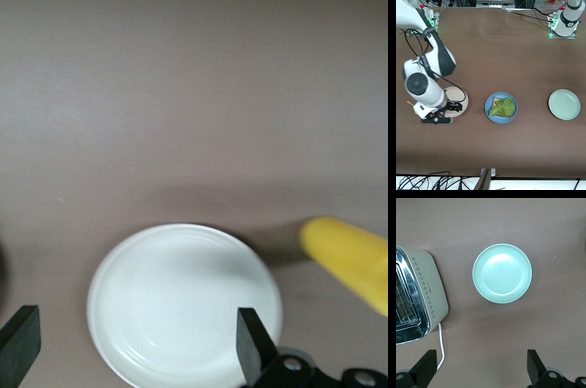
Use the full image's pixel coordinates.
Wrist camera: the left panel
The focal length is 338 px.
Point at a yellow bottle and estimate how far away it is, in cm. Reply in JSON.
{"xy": [371, 270], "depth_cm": 23.4}
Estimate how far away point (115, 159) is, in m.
0.35
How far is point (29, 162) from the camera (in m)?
0.36
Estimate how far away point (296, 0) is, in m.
0.33
